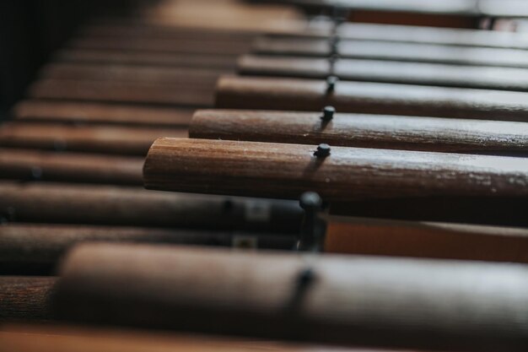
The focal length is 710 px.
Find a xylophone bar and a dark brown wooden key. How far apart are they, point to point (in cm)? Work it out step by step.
Xylophone bar: at (132, 73), depth ≈ 58.0 cm
Dark brown wooden key: at (100, 113), depth ≈ 54.4 cm
Offset across the image ≈ 3.9 cm
Depth offset = 58.0 - 54.4 = 3.6 cm
Straight-line distance = √(offset across the image² + depth offset²) = √(3.9² + 3.6²) = 5.3 cm
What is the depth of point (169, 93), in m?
0.561
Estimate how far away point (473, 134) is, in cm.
39.0
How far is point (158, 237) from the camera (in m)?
0.441
